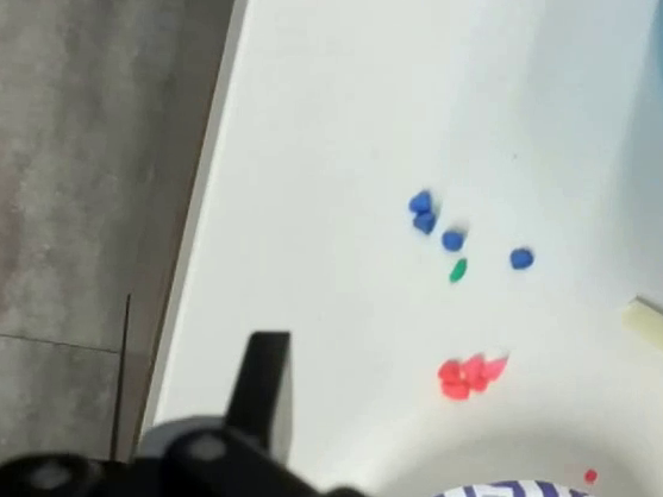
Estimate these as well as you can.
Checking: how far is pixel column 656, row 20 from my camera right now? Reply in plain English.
From the lens, pixel column 656, row 20 is about 0.307m away.
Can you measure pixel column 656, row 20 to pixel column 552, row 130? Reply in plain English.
Straight-line distance, pixel column 656, row 20 to pixel column 552, row 130: 0.051m.
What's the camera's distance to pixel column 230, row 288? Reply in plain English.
Pixel column 230, row 288 has a depth from the camera of 0.319m.
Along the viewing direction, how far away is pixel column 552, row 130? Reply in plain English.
The depth at pixel column 552, row 130 is 0.316m.
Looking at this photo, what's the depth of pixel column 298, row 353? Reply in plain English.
Relative to the camera, pixel column 298, row 353 sits at a depth of 0.333m.
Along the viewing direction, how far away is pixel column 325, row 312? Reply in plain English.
Measured from the camera, pixel column 325, row 312 is 0.328m away.
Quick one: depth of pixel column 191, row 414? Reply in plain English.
In camera coordinates, pixel column 191, row 414 has a depth of 0.342m.
